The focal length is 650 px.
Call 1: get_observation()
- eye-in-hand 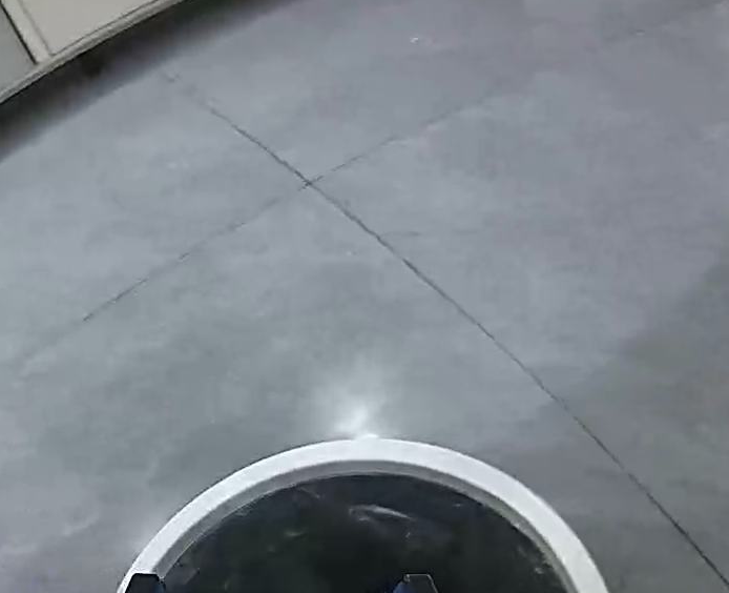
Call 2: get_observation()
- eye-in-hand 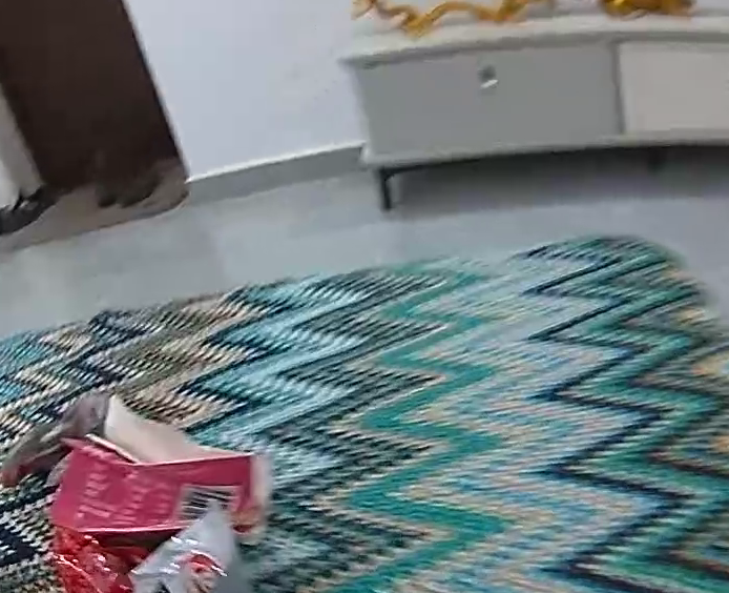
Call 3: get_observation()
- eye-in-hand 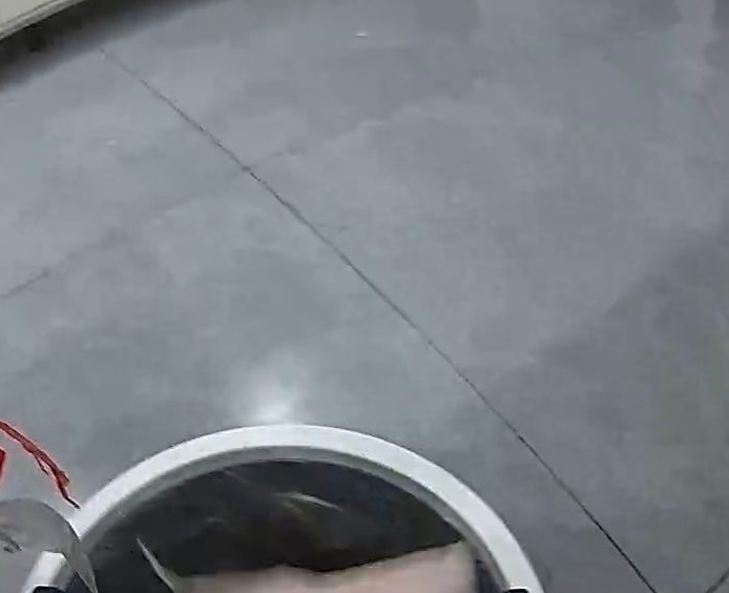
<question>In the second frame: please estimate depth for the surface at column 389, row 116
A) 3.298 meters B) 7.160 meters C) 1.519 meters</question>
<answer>C</answer>
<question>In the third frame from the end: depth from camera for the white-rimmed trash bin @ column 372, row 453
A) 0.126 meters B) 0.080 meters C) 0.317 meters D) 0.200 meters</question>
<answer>C</answer>
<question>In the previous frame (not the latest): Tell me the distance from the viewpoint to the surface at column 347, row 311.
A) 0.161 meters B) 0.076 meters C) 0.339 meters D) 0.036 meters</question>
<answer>C</answer>
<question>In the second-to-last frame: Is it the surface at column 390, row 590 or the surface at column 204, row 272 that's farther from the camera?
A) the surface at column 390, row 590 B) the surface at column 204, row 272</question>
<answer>B</answer>
